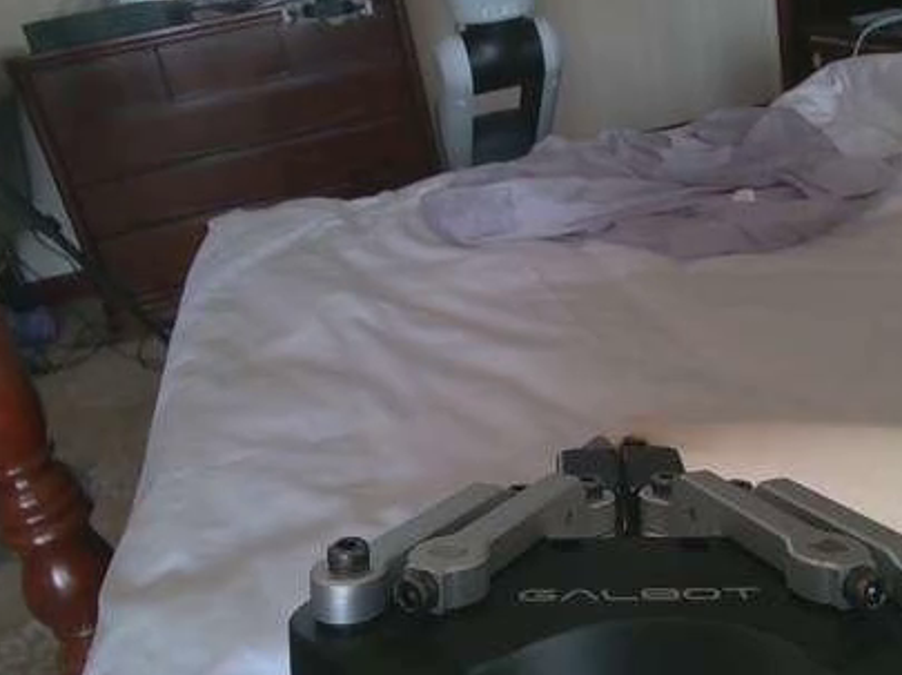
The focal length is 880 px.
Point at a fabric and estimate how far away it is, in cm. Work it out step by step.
Location: (747, 181)
Edge pixels: (424, 212), (898, 165)
Apparent size = √((898 − 424)² + (212 − 165)²) = 476 px
Physical size ≈ 62.5 cm
Distance from the camera = focal length × physical size ÷ apparent size = 880 × 62.5 ÷ 476 = 115.5 cm
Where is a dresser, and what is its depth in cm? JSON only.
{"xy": [172, 128], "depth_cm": 268.0}
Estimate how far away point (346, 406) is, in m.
0.800
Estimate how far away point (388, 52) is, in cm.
284.4
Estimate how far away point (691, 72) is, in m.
3.644
